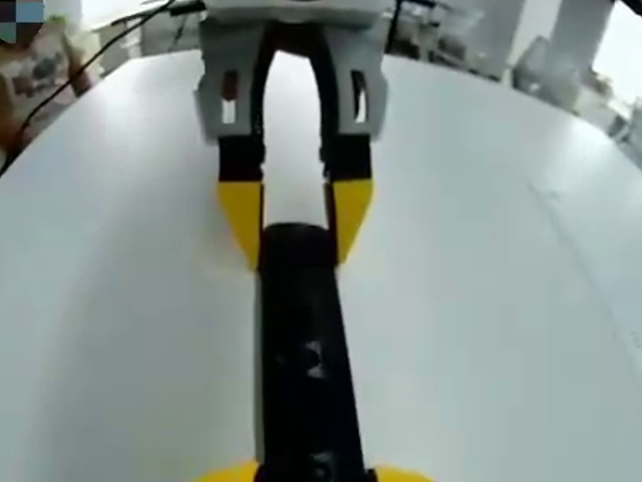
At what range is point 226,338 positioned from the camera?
0.156 metres

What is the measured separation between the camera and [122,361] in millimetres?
140

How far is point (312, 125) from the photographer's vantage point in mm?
323

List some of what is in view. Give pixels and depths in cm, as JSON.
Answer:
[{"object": "remote", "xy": [308, 375], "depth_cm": 12.1}]

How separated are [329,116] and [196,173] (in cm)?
13.7

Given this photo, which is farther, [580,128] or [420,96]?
[580,128]

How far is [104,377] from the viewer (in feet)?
0.433

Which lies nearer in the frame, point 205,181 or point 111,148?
point 205,181

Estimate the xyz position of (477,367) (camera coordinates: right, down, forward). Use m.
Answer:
(0.084, 0.063, 0.156)

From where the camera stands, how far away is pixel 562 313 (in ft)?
0.619

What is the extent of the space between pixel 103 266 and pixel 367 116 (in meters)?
0.174

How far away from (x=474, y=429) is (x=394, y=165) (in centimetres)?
21.5

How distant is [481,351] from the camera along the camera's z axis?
163 mm

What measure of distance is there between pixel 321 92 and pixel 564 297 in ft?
0.694

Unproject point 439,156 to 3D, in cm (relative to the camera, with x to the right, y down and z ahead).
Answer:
(11.3, -8.5, 30.9)

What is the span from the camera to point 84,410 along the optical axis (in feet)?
0.386

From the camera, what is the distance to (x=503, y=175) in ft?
1.006

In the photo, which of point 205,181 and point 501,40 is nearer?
point 205,181
